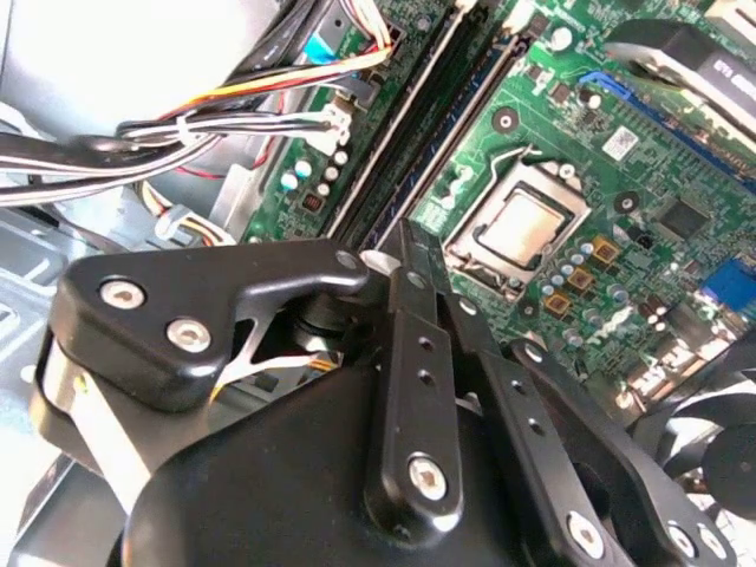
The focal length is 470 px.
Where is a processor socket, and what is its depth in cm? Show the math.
Pixel: (528, 212)
Endpoints: (471, 277), (558, 176)
Size in pixels = sqrt((558 - 471)^2 + (277 - 176)^2) = 133 px
Physical size: about 6.7 cm
Distance from the camera = focal length * physical size / size in pixels = 470 * 6.7 / 133 = 23.7 cm
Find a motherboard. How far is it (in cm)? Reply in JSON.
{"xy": [568, 141], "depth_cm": 21.7}
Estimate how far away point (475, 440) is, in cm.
8.6
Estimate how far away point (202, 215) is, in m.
0.258
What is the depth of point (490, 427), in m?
0.088
